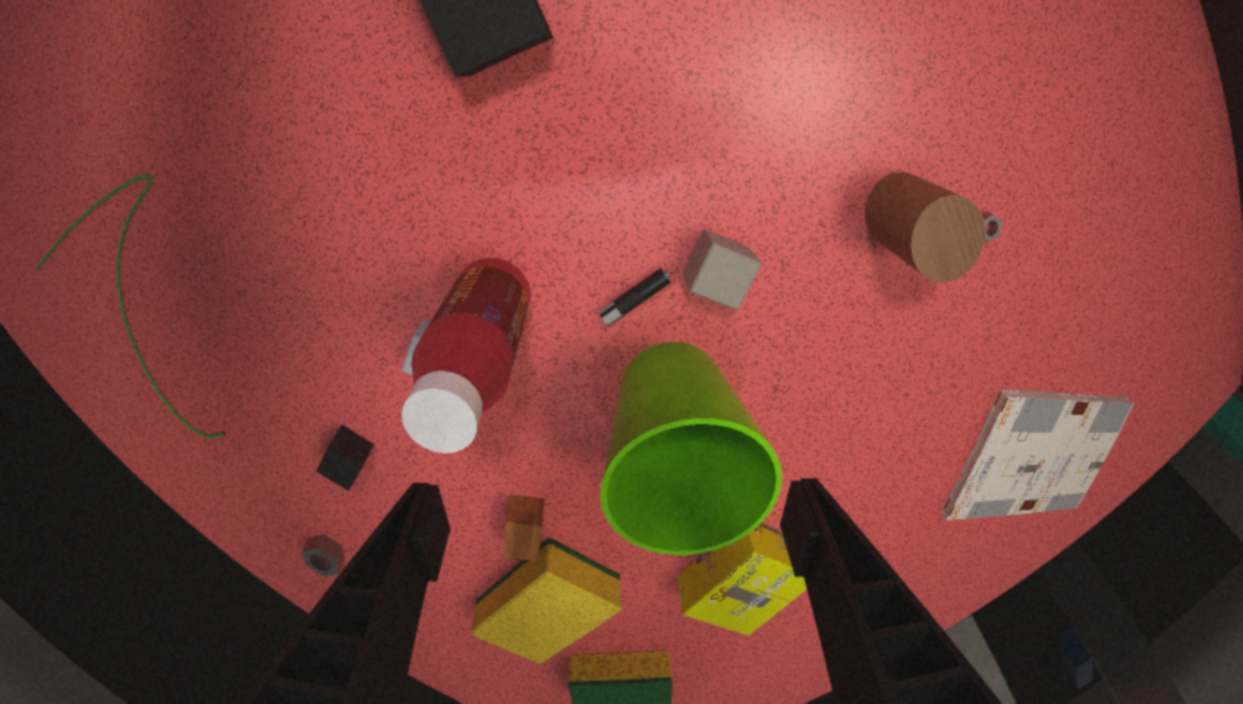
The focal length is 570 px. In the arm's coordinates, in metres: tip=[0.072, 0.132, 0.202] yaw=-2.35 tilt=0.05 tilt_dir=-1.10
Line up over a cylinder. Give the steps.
Cylinder: pixel (925, 226)
Where the gripper would land: (605, 212)
Gap right in the image ≈ 0.157 m
Gap up in the image ≈ 0.012 m, after correcting for the viewing angle (in raw pixels, the point is below the landing spot)
Image right, in the arm's axes = (cos(yaw), sin(yaw)) = (cos(-2.35), sin(-2.35)) = (-0.703, -0.711)
Image up, in the arm's axes = (-sin(yaw), cos(yaw)) = (0.711, -0.703)
Move = gap right * image right + gap up * image up = 0.157 * (-0.703, -0.711) + 0.012 * (0.711, -0.703) = (-0.102, -0.120) m
Goal = tip + move = (0.072, 0.132) + (-0.102, -0.120) = (-0.030, 0.012) m
Length of the move = sqrt((-0.102)^2 + (-0.120)^2) = 0.157 m
Lined up before the move (within 0.02 m)? 0.157 >= 0.02, so no
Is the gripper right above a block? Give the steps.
Block: pixel (721, 269)
Where the gripper would land: (605, 212)
Gap right in the image ≈ 0.059 m
Gap up in the image ≈ -0.023 m
Image right, in the arm's axes = (cos(yaw), sin(yaw)) = (cos(-2.35), sin(-2.35)) = (-0.703, -0.711)
Image up, in the arm's axes = (-sin(yaw), cos(yaw)) = (0.711, -0.703)
Move = gap right * image right + gap up * image up = 0.059 * (-0.703, -0.711) + (-0.023) * (0.711, -0.703) = (-0.058, -0.026) m
Goal = tip + move = (0.072, 0.132) + (-0.058, -0.026) = (0.014, 0.106) m
Length of the move = sqrt((-0.058)^2 + (-0.026)^2) = 0.064 m
Lined up (within 0.02 m)? 0.064 >= 0.02, so no
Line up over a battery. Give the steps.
Battery: pixel (635, 297)
Where the gripper would land: (605, 212)
Gap right in the image ≈ 0.016 m
Gap up in the image ≈ -0.046 m
Image right, in the arm's axes = (cos(yaw), sin(yaw)) = (cos(-2.35), sin(-2.35)) = (-0.703, -0.711)
Image up, in the arm's axes = (-sin(yaw), cos(yaw)) = (0.711, -0.703)
Move = gap right * image right + gap up * image up = 0.016 * (-0.703, -0.711) + (-0.046) * (0.711, -0.703) = (-0.044, 0.021) m
Goal = tip + move = (0.072, 0.132) + (-0.044, 0.021) = (0.028, 0.153) m
Length of the move = sqrt((-0.044)^2 + 0.021^2) = 0.049 m
Lined up before the move (within 0.02 m)? 0.049 >= 0.02, so no
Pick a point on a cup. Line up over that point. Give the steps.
Cup: pixel (685, 465)
Where the gripper would land: (605, 212)
Gap right in the image ≈ 0.046 m
Gap up in the image ≈ -0.143 m
Image right, in the arm's axes = (cos(yaw), sin(yaw)) = (cos(-2.35), sin(-2.35)) = (-0.703, -0.711)
Image up, in the arm's axes = (-sin(yaw), cos(yaw)) = (0.711, -0.703)
Move = gap right * image right + gap up * image up = 0.046 * (-0.703, -0.711) + (-0.143) * (0.711, -0.703) = (-0.134, 0.068) m
Goal = tip + move = (0.072, 0.132) + (-0.134, 0.068) = (-0.062, 0.200) m
Length of the move = sqrt((-0.134)^2 + 0.068^2) = 0.150 m
Lined up before the move (within 0.02 m)? 0.150 >= 0.02, so no
